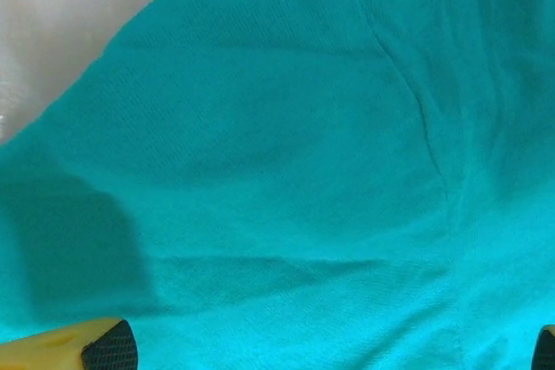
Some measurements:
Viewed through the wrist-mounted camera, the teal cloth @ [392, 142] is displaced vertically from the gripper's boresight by 32 millimeters up.
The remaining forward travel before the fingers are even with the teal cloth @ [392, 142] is 33 millimeters.
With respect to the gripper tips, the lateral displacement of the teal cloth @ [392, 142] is 14 millimeters to the right.
